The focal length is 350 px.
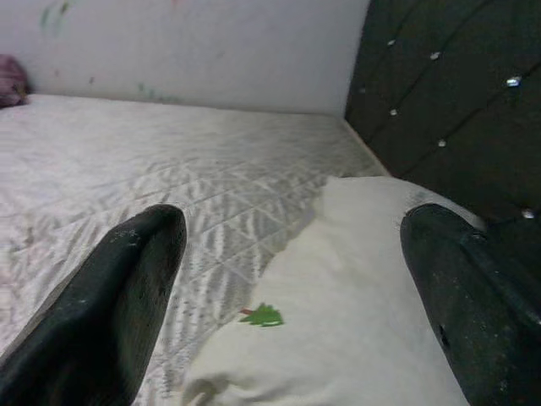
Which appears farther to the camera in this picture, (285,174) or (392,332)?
(285,174)

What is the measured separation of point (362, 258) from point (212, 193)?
18.65 inches

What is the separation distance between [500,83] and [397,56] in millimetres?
424

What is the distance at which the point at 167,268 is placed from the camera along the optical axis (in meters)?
0.090

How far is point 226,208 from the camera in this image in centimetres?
78.1

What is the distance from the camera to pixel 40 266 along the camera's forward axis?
579 millimetres

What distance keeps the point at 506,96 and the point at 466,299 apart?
2.281 feet

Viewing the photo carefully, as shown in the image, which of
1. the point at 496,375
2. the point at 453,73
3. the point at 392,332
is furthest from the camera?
the point at 453,73

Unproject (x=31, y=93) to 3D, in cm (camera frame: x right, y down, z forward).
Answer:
(-89.2, -40.4, 126.9)

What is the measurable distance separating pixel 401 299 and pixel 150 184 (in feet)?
2.110

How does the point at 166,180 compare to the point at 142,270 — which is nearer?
the point at 142,270

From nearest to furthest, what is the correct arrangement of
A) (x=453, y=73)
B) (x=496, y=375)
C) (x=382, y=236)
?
1. (x=496, y=375)
2. (x=382, y=236)
3. (x=453, y=73)

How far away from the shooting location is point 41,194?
0.754 metres

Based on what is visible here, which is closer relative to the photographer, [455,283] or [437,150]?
[455,283]

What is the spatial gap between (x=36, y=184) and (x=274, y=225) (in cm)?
55.2

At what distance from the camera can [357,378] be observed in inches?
12.96

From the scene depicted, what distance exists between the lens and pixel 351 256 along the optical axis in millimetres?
449

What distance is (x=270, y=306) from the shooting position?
1.314 feet

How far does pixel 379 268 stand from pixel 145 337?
39.1 centimetres

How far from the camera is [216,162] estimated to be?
96.1 centimetres

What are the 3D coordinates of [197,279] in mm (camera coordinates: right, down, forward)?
(-130, 133, 593)

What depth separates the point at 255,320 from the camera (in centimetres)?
38.5

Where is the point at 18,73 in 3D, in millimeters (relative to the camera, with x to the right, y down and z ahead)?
(-900, -458, 1214)
